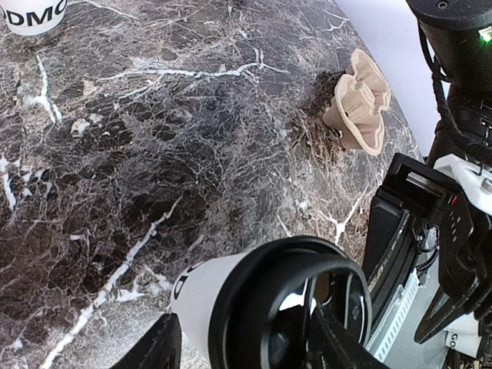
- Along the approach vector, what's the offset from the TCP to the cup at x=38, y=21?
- 0.124 metres forward.
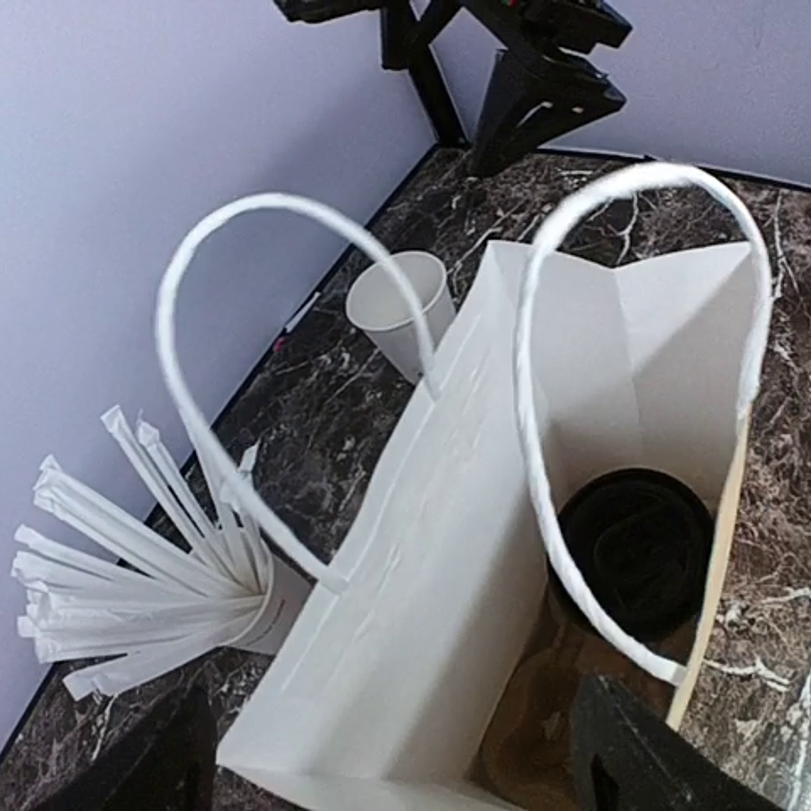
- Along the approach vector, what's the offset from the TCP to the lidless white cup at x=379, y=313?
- 0.424 metres forward.
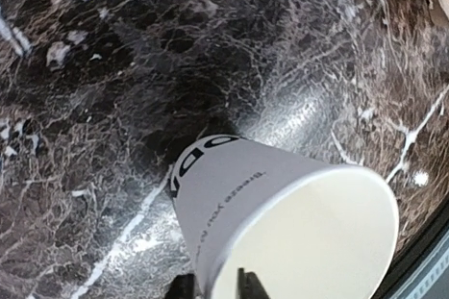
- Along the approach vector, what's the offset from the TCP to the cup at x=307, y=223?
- 0.057 metres forward.
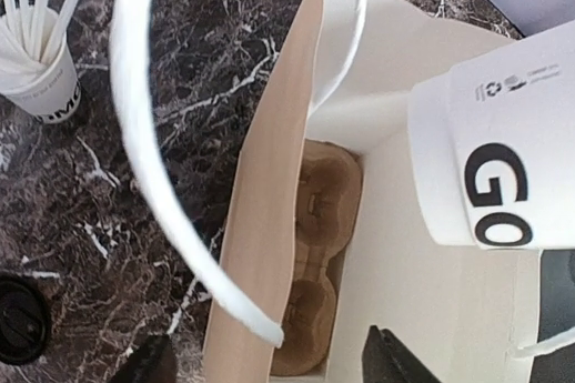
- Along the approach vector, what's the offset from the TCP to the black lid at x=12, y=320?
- 0.141 metres forward.
